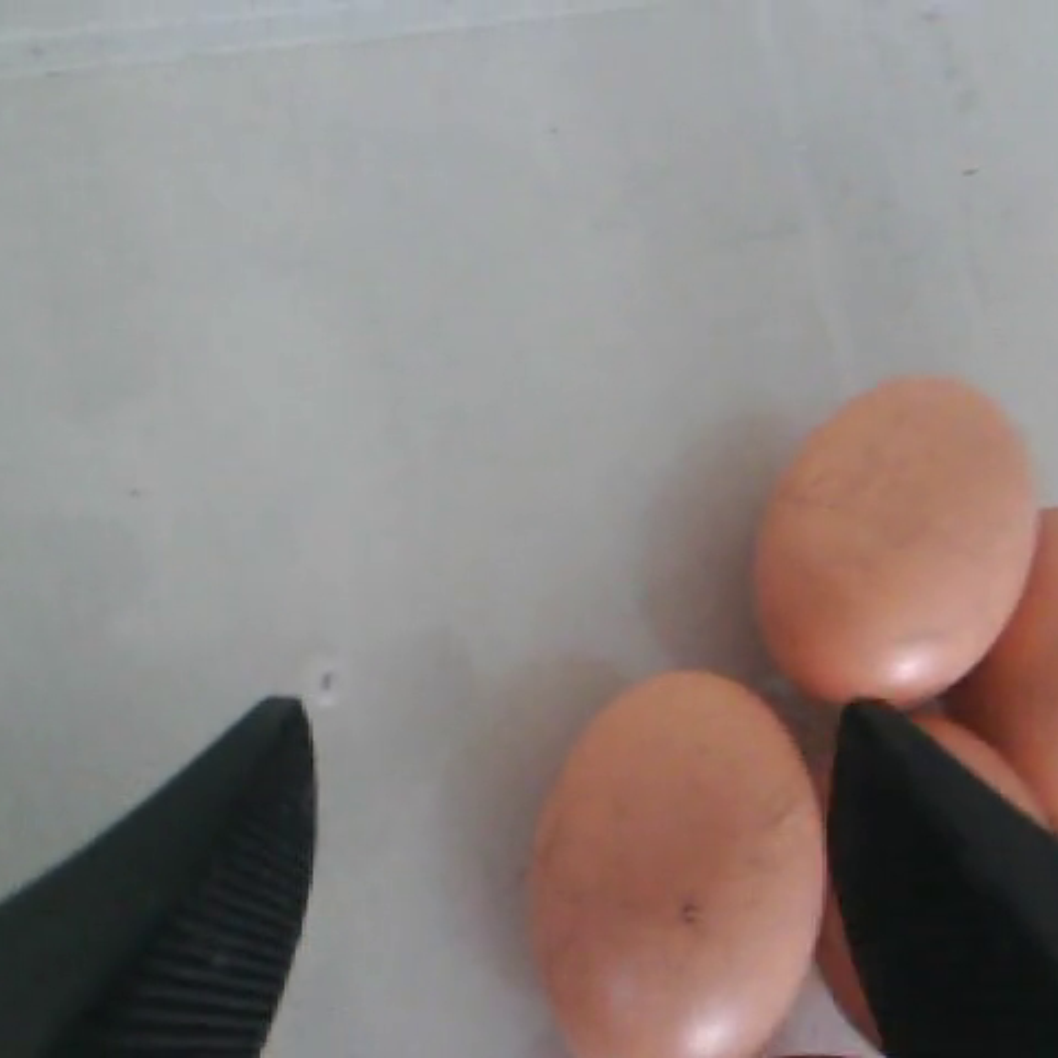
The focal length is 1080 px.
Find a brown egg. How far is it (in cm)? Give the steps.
Position in the image: (895, 541)
Edges: (760, 534), (1033, 544)
Size in the image = sqrt((1033 - 760)**2 + (544 - 534)**2) = 273 px
Actual size ~ 4.3 cm
Distance = focal length * actual size / size in the image = 1080 * 4.3 / 273 = 17.0 cm
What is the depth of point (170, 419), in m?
0.166
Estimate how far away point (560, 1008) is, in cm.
15.1
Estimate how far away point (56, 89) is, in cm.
16.5
